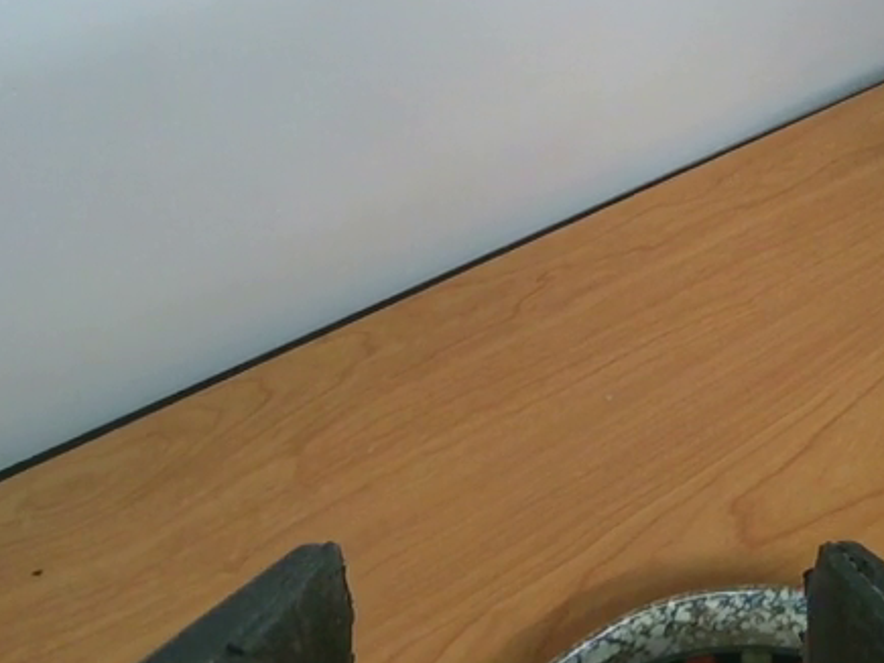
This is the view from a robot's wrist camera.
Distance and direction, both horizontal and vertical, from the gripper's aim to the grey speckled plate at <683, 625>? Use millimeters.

right: 46 mm, down: 184 mm

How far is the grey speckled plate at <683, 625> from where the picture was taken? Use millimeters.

approx. 324 mm

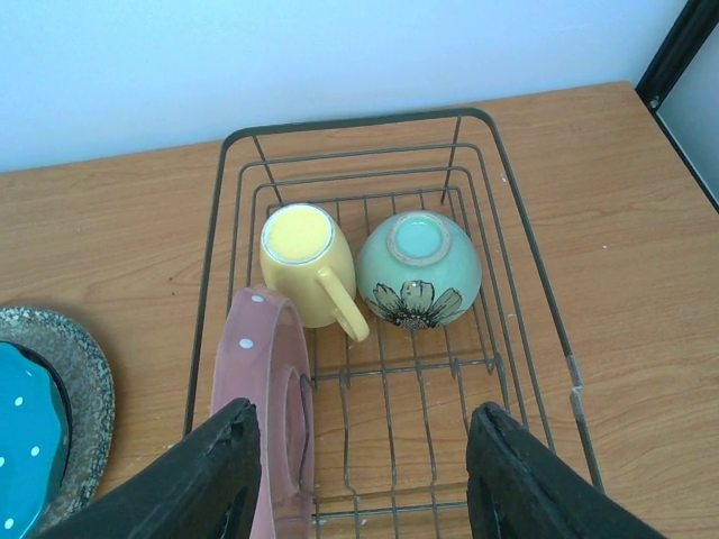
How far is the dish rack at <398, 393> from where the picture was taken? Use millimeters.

approx. 396 mm

